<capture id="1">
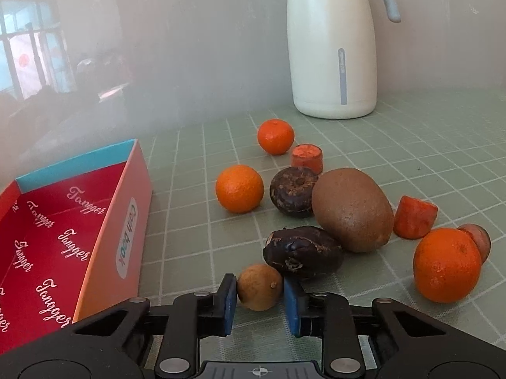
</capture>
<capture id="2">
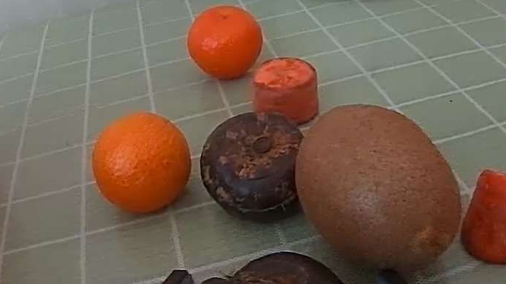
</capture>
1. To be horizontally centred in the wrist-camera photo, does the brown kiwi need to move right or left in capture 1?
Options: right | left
left
